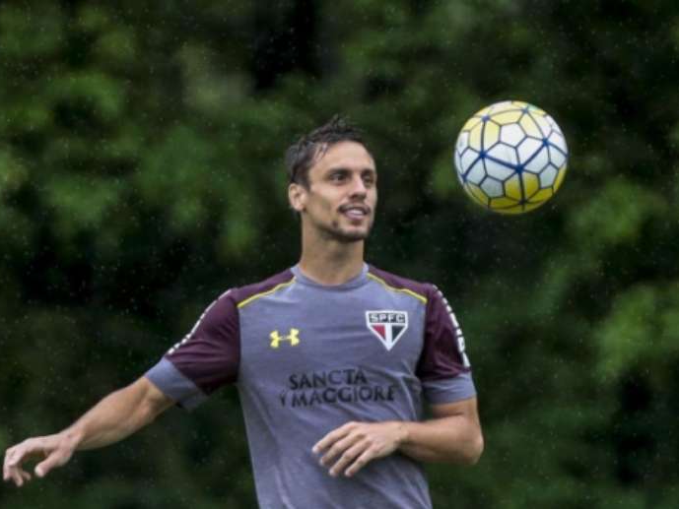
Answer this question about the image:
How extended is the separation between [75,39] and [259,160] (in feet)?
4.18

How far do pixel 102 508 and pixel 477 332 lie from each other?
2.45 meters

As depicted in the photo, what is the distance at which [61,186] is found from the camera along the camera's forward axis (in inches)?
824

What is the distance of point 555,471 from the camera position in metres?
21.9

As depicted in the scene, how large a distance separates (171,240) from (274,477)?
1143 cm

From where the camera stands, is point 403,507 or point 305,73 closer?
point 403,507

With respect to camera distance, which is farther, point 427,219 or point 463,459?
point 427,219

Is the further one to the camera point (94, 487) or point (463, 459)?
point (94, 487)

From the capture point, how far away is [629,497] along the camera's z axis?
2181cm

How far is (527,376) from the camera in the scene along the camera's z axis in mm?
22171

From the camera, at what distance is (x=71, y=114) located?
21.2 metres

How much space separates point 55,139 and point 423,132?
214 cm

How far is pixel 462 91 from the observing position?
21.6m

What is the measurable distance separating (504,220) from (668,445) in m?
1.63

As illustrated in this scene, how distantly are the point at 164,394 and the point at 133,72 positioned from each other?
10.6 meters

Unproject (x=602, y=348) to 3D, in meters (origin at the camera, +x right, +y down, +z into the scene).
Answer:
(1.41, 0.50, 20.66)

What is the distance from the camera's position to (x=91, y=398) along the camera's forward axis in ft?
74.3

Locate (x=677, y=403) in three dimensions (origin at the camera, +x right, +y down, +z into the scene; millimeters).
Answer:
(1918, 845, 21937)

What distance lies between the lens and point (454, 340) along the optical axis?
11094mm

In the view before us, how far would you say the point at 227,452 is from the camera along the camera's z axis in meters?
22.9

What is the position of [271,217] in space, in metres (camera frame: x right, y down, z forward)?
(-0.38, -0.21, 21.84)
